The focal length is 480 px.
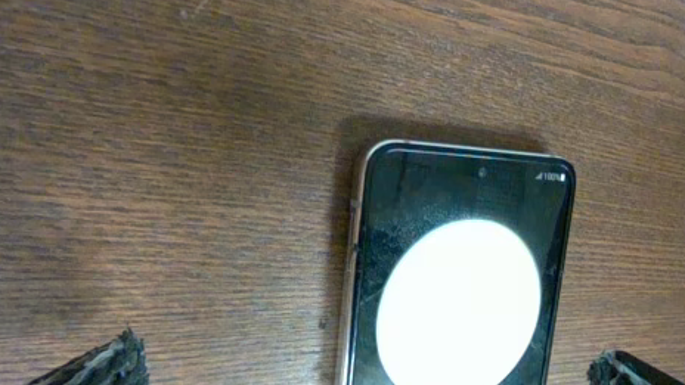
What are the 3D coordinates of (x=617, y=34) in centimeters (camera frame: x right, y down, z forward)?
(9.2, -5.3, 15.4)

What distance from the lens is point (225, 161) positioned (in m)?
0.116

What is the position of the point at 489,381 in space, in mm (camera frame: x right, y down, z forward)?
(45, 57, 141)

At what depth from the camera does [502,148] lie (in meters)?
0.143

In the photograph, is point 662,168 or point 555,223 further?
point 662,168

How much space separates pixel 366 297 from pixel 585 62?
0.104m

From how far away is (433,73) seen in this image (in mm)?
132

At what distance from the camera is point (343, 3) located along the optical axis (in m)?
0.122

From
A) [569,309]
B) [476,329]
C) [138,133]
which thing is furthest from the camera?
[569,309]

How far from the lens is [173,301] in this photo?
0.116 m

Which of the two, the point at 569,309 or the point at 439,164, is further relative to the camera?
the point at 569,309

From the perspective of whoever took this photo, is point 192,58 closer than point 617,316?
Yes

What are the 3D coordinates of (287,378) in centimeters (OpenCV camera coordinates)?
(-1.4, 4.9, 12.7)

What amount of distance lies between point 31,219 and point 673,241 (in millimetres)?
206

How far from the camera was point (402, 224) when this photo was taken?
0.124m

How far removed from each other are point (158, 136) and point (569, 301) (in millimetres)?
139

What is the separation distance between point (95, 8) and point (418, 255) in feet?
0.307

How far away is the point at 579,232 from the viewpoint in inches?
6.20

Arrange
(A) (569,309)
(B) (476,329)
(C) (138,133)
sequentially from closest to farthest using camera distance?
(C) (138,133)
(B) (476,329)
(A) (569,309)

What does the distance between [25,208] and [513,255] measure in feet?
0.399

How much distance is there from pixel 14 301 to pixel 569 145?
15.5cm

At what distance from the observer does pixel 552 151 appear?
0.491ft

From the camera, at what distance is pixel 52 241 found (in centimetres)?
10.6
